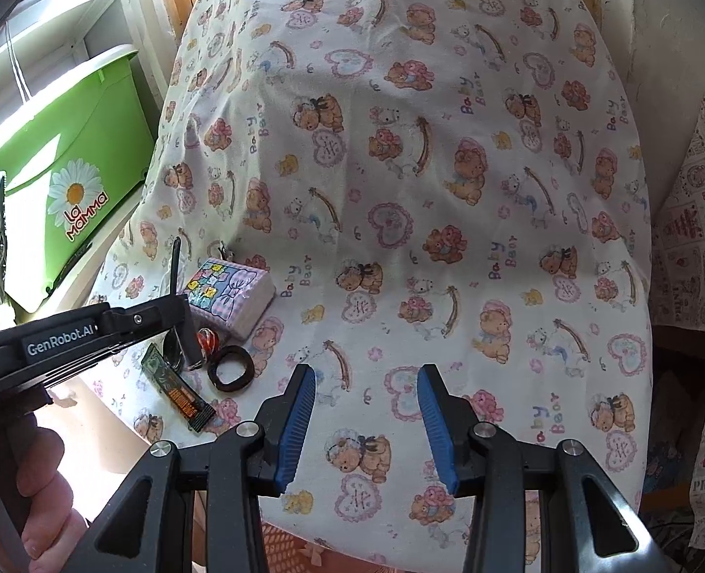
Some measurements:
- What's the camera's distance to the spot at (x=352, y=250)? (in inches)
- Close to 9.4 in.
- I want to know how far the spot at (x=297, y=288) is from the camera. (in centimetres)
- It's about 24.4 cm away.
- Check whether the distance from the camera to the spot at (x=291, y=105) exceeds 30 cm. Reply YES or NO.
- NO
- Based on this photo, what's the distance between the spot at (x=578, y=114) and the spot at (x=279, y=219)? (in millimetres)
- They're about 290 mm apart.
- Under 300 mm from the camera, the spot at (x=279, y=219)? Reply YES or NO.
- YES
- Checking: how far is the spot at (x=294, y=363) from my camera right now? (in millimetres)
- I'd estimate 201 mm.
